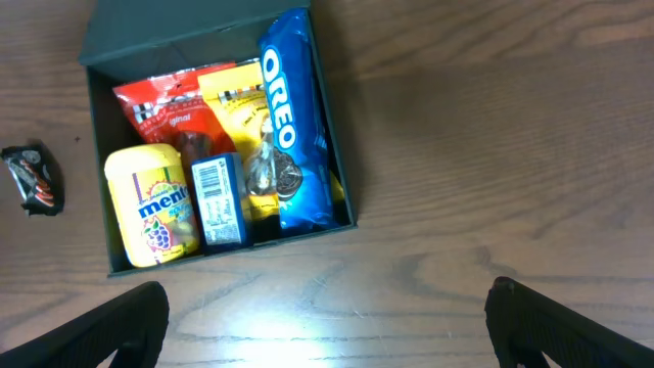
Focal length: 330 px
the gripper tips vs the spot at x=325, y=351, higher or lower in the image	higher
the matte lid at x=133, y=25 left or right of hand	left
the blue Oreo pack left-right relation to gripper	left
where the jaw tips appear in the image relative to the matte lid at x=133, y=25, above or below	below
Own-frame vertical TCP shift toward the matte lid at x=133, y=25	up
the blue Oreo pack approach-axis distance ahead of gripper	16 cm
